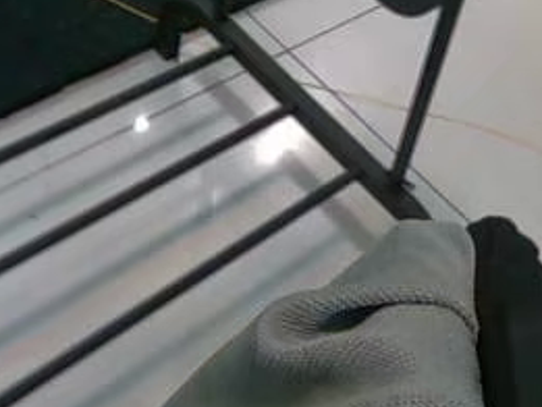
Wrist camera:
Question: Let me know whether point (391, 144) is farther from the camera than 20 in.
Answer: Yep.

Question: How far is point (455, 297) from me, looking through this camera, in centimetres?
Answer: 8.4 cm.

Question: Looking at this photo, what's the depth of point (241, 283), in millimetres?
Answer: 903 mm.

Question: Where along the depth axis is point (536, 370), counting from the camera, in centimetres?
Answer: 7.3 cm.

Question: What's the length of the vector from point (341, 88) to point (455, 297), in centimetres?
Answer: 101.7 cm.

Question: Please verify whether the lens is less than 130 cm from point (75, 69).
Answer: Yep.

